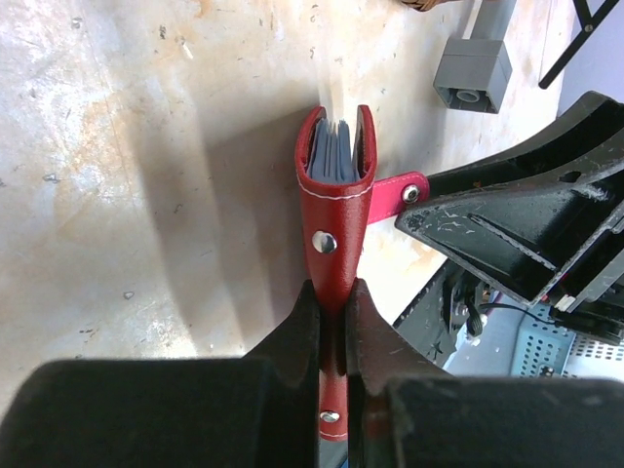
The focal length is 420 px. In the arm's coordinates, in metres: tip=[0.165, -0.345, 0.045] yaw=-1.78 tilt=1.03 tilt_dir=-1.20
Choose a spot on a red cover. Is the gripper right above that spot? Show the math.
Red cover: pixel (334, 204)
Where the gripper would land: (267, 263)
Offset right in the image ≈ -0.027 m (as if seen from straight overhead; perspective puts the point's pixel right of the landing spot)
Offset up in the image ≈ 0.041 m
Image right, in the arm's axes = (cos(yaw), sin(yaw)) = (cos(-1.78), sin(-1.78)) = (-0.208, -0.978)
Image up, in the arm's axes = (-sin(yaw), cos(yaw)) = (0.978, -0.208)
Move = offset right · image right + offset up · image up = -0.027 · (-0.208, -0.978) + 0.041 · (0.978, -0.208) = (0.046, 0.018) m
Target = tip + move = (0.165, -0.345) + (0.046, 0.018) = (0.211, -0.327) m
Distance to move = √(0.046² + 0.018²) = 0.049 m
Lined up (within 0.02 m)? 0.049 ≥ 0.02, so no
